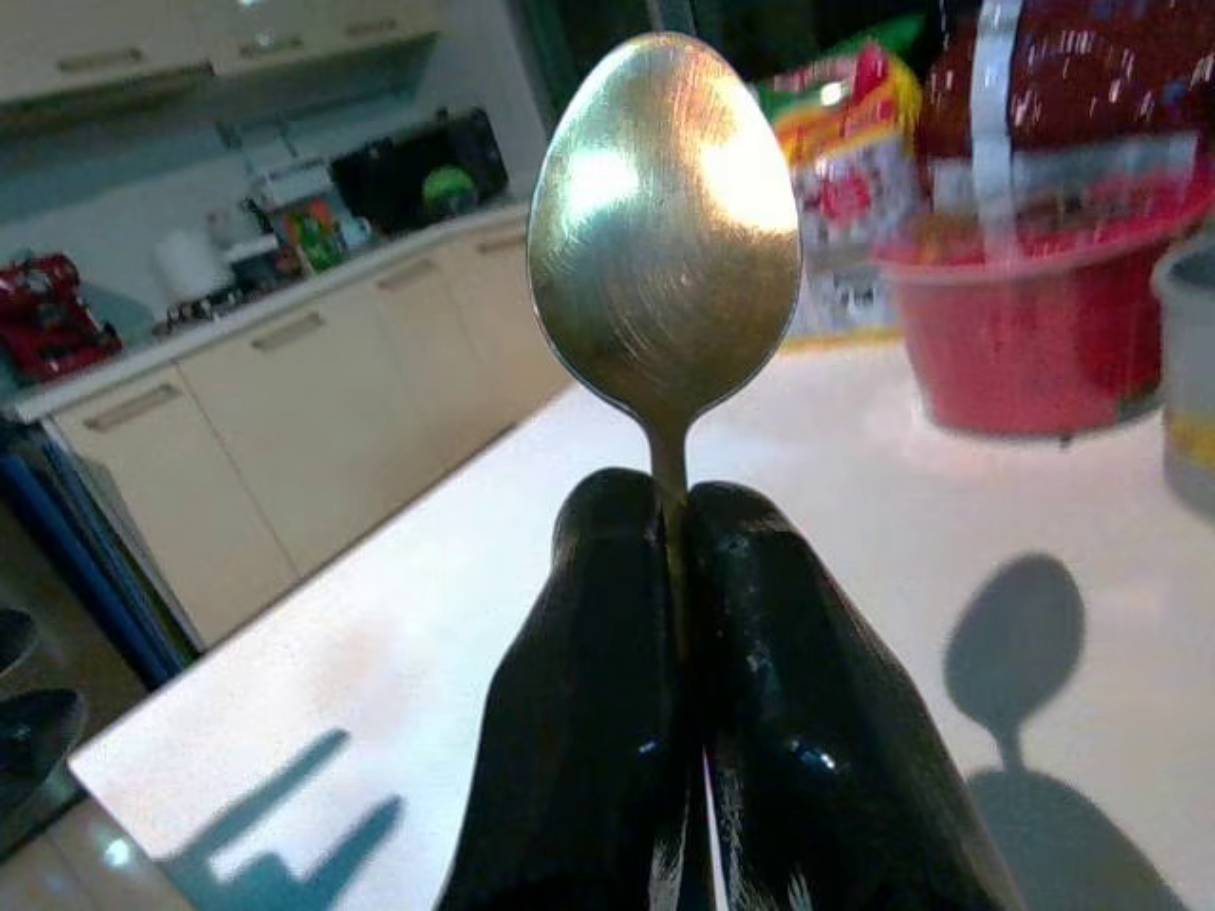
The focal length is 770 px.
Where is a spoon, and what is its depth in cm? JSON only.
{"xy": [665, 251], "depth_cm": 11.4}
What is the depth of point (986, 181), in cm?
39.3
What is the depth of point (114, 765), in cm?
32.7
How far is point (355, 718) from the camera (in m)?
0.30
